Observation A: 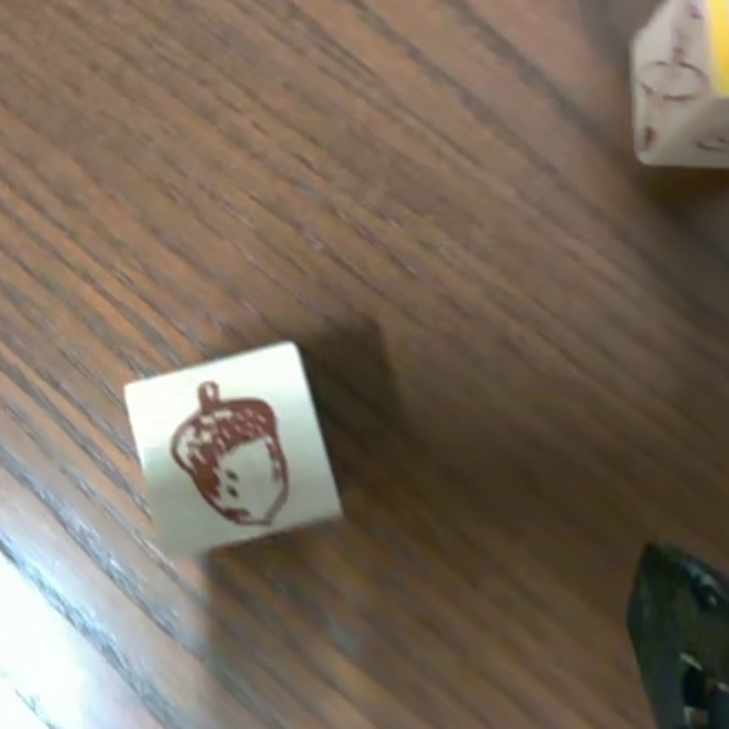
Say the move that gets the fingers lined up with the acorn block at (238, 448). Aiming the tool tip at the acorn block at (238, 448) without moving forward requires 0.3 inches to the left and 0.3 inches up.
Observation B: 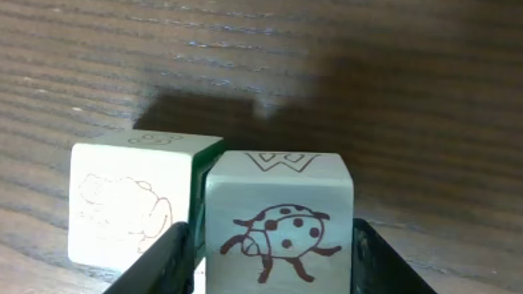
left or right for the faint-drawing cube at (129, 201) For alignment with the faint-drawing cube at (129, 201), the direction of travel is left.
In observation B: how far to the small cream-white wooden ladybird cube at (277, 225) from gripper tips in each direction Getting the fingertips onto the small cream-white wooden ladybird cube at (277, 225) requires moving 0.1 inches to the right, 0.4 inches up and 0.1 inches back.
